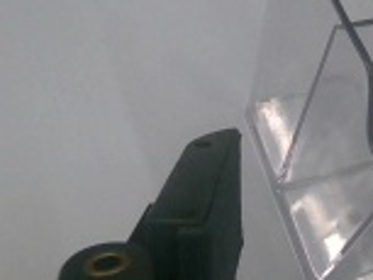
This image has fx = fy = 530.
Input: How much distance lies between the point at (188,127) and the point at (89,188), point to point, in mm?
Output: around 46 millimetres
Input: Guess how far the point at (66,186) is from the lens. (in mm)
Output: around 209 millimetres
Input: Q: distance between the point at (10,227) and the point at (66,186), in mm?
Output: around 23 millimetres
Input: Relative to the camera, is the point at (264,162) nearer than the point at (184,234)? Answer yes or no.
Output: no
